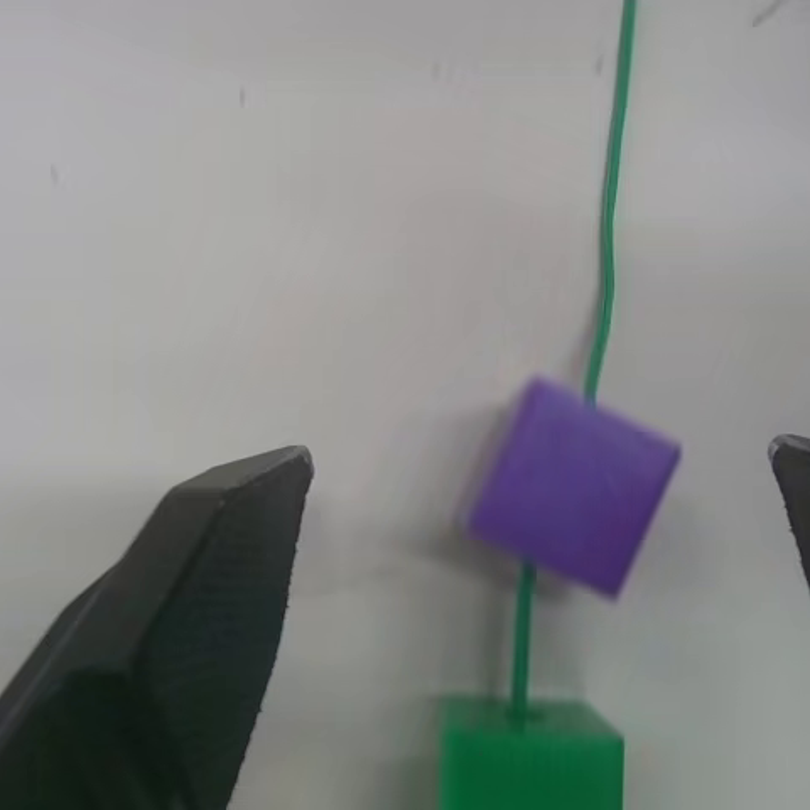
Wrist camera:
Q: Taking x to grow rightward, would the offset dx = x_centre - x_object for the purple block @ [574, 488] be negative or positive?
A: negative
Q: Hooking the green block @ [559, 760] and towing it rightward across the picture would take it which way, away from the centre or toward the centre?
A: away from the centre
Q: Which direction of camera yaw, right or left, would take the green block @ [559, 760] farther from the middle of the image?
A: left
